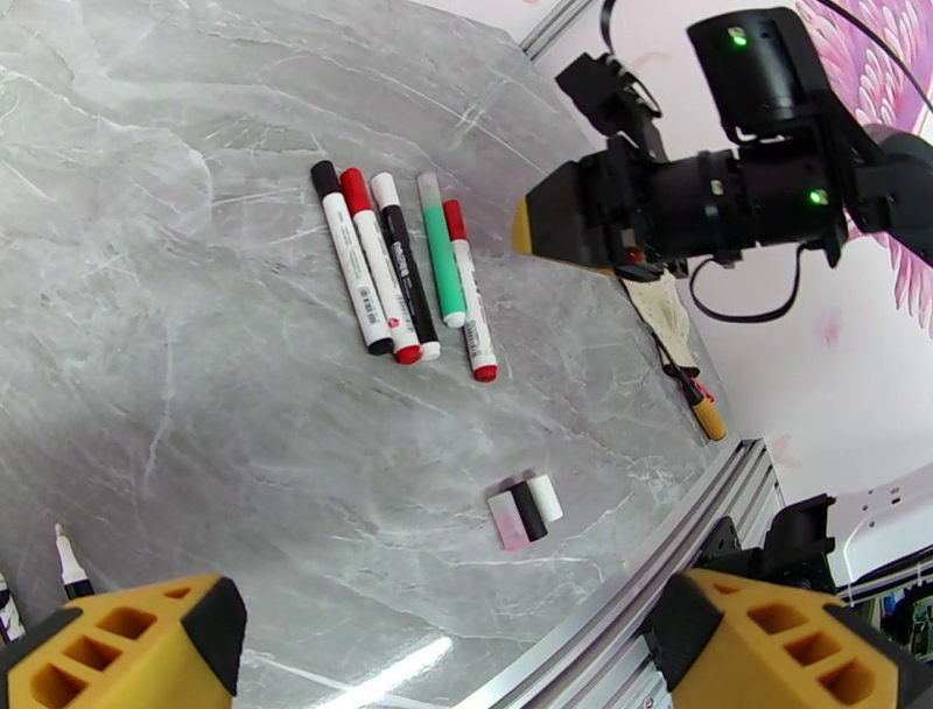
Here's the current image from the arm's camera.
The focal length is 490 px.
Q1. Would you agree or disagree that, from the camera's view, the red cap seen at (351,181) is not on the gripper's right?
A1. agree

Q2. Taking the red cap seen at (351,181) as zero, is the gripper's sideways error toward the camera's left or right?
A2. right

